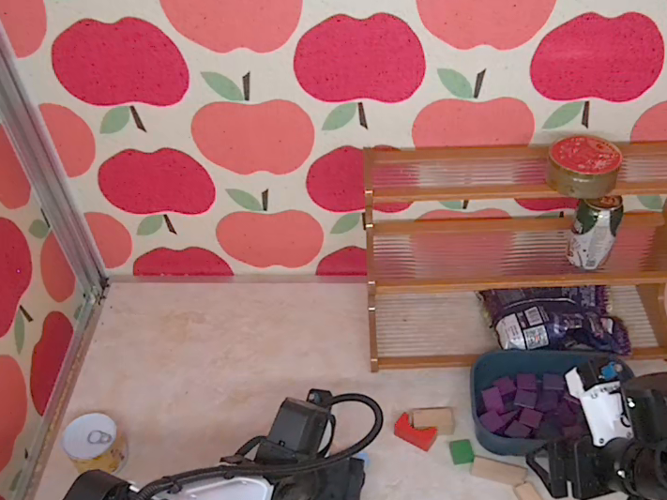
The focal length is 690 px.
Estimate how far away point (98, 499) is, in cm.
50.5
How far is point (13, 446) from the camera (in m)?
1.02
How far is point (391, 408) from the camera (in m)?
1.06
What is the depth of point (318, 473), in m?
0.86
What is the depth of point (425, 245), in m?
1.20
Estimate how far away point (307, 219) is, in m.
1.17
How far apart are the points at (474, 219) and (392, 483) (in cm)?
46.7
